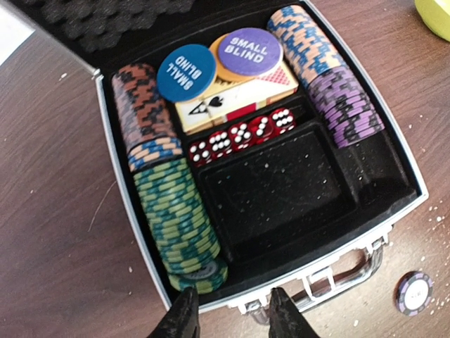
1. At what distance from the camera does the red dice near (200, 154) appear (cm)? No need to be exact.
17
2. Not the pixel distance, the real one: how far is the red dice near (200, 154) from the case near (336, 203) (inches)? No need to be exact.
4
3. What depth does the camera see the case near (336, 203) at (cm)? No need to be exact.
17
